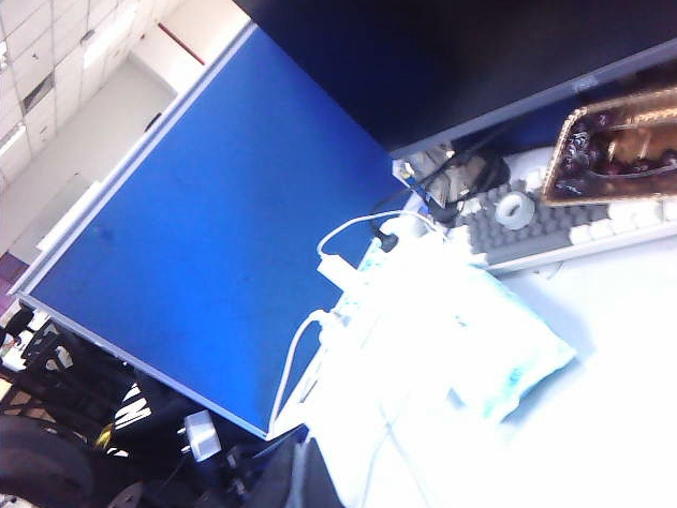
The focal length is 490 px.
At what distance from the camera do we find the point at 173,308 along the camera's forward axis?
74.5 centimetres

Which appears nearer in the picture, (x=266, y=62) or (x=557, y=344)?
(x=557, y=344)

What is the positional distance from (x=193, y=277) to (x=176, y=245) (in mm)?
54

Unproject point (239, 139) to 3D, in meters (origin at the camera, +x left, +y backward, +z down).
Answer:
(0.161, -0.800, -0.187)

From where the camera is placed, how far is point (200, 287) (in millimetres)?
766

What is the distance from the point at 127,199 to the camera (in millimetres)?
719

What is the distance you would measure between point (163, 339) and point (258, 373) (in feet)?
0.528

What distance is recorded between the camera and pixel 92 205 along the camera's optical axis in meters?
0.703

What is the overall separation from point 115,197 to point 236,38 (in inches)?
13.09

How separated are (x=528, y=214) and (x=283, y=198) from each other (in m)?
0.414

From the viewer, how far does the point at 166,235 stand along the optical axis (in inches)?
29.28

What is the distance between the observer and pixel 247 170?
0.807 m

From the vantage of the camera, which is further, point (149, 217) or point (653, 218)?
point (149, 217)

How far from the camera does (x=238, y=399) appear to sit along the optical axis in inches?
30.90

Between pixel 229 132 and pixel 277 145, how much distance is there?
84mm

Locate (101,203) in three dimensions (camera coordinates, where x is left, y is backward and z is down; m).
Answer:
(0.339, -0.706, -0.073)

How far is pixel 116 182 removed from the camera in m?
0.720

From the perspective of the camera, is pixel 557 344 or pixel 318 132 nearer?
pixel 557 344

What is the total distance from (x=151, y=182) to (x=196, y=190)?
2.59 inches

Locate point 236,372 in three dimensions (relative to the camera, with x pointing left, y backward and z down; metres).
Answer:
(0.163, -0.785, 0.190)

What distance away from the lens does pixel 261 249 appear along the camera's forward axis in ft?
2.688
